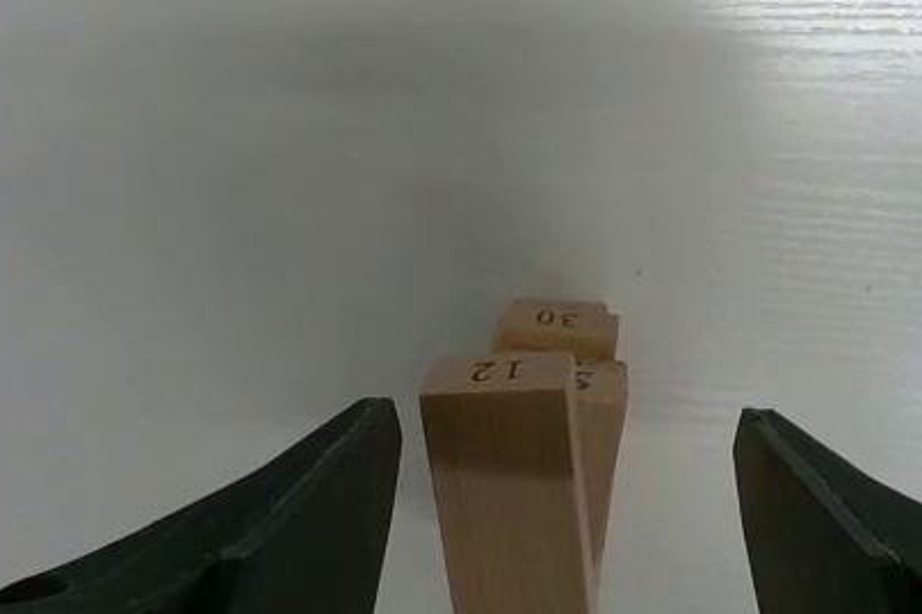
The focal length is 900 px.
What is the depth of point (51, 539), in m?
0.27
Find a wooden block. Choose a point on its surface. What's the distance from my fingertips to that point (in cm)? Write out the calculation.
Where the fingertips would meet: pixel (558, 427), depth ≈ 14.9 cm
Wooden block: pixel (500, 416), depth ≈ 14.8 cm
Ahead = object depth - fingertip depth = 14.8 - 14.9 = -0.1 cm
Right of the fingertips ≈ -0.9 cm
Down from the fingertips ≈ -0.2 cm
Straight-line distance = √(ahead² + right² + down²) = √((-0.1)² + (-0.9)² + (-0.2)²) = 0.9 cm
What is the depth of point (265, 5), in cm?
21.3
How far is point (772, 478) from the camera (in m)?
0.12
